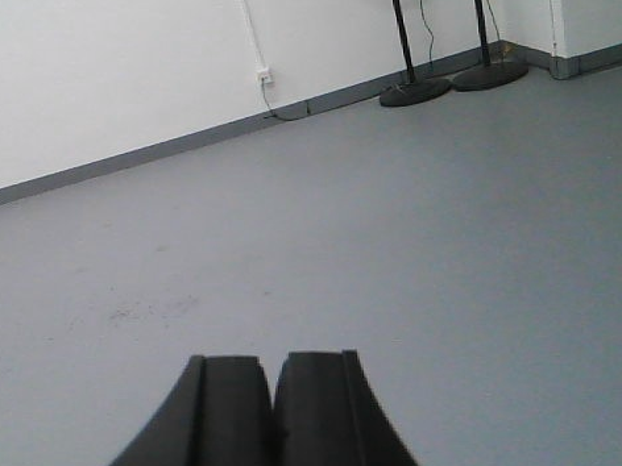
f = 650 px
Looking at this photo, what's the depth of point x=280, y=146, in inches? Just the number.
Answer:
132.3
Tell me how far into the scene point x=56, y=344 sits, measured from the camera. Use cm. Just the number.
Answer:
205.6
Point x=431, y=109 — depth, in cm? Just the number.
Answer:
323.7
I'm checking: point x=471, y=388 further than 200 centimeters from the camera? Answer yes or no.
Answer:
no
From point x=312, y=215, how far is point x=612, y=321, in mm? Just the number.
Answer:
1197
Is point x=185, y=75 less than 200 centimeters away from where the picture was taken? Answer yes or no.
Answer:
no
